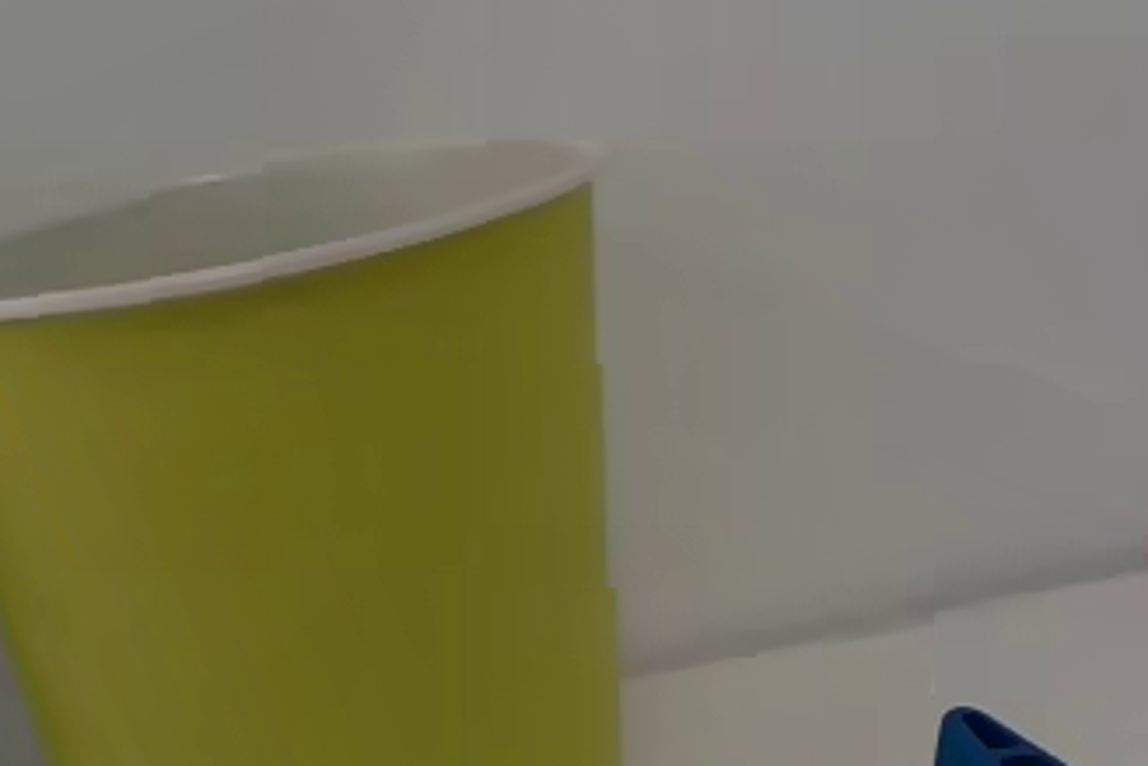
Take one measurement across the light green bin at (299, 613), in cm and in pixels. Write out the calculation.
Real span ≈ 16.3 cm
Edge pixels: (30, 700), (604, 545)
Span in the image = √((604 - 30)² + (700 - 545)²) = 595 px
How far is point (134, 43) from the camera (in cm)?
47.4
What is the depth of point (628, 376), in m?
0.530
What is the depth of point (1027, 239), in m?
0.534
